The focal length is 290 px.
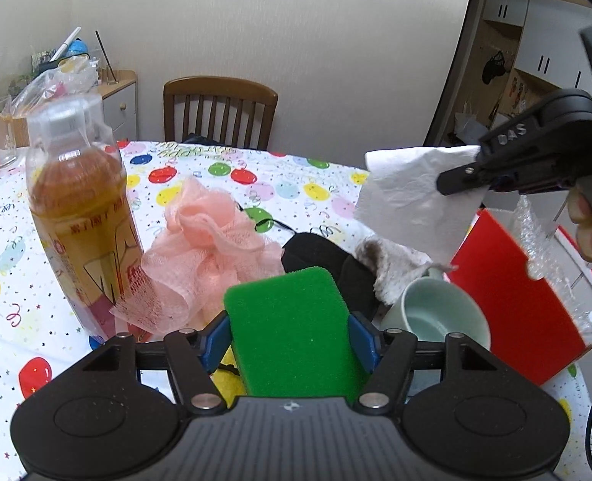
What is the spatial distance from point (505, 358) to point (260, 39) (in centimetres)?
113.2

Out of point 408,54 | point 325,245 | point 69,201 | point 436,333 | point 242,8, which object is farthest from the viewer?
point 408,54

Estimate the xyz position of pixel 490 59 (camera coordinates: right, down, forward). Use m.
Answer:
(2.005, -1.870, 1.984)

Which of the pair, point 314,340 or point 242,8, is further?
point 242,8

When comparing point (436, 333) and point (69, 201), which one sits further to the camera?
point (436, 333)

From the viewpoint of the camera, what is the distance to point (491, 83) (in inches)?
82.24

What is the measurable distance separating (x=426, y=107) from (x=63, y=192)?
1334 mm

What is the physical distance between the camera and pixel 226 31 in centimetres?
82.3

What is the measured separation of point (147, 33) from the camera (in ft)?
2.49

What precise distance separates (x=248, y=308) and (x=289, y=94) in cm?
106.9

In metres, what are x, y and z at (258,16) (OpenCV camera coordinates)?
(-0.130, -0.814, 0.798)

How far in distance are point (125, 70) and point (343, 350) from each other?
1.21 meters

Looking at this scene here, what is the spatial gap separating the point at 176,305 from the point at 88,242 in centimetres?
7.7

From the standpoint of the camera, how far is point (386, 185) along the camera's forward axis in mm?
215

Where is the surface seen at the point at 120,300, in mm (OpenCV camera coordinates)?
(-113, 38, 158)

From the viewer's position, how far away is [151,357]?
0.08 metres

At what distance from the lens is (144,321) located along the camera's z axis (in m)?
0.18

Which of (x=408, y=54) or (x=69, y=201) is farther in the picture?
(x=408, y=54)

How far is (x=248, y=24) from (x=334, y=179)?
798 millimetres

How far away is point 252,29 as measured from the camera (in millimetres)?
831

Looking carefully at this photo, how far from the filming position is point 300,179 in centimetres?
44.9

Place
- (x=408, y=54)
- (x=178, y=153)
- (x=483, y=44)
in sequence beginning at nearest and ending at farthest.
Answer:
1. (x=178, y=153)
2. (x=408, y=54)
3. (x=483, y=44)

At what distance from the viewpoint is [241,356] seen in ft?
0.41
